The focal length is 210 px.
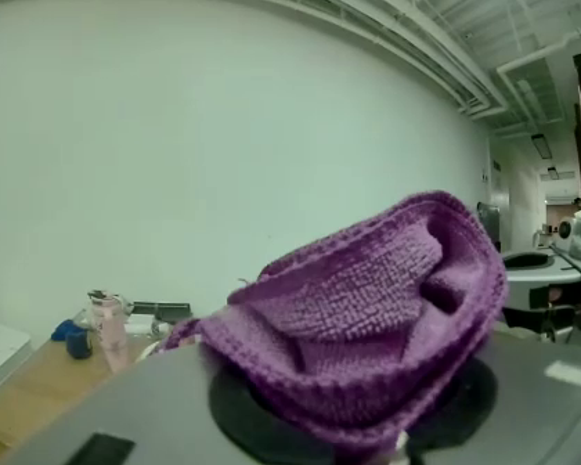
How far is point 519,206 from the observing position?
2511mm

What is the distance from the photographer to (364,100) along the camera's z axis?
4.175 ft

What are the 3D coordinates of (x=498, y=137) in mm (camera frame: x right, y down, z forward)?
(3275, -1498, 2074)

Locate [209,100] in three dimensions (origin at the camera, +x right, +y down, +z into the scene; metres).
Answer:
(-0.461, -0.681, 0.992)

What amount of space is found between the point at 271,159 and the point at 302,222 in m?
0.39

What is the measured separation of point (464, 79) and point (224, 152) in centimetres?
217.6

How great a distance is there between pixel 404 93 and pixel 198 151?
5.520ft

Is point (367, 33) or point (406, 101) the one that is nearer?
point (367, 33)

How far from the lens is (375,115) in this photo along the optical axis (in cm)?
130.9

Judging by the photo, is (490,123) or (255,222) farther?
(490,123)

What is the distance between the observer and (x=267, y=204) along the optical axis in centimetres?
114.3

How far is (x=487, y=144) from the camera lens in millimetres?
1929

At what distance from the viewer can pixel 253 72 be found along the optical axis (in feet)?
3.40

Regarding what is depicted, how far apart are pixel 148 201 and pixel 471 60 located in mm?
2468

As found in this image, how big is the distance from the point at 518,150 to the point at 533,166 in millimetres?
1477

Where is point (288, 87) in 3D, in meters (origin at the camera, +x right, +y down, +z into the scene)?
(-0.049, -0.869, 1.108)

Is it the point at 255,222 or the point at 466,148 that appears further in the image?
the point at 466,148

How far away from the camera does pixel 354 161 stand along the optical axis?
1.28 meters

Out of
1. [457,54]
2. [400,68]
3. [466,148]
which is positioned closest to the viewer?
[457,54]

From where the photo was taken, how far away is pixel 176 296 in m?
1.03

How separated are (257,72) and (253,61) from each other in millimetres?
82

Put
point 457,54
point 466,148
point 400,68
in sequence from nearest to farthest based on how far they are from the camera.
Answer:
point 457,54, point 400,68, point 466,148

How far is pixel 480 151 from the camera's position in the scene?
1870 mm
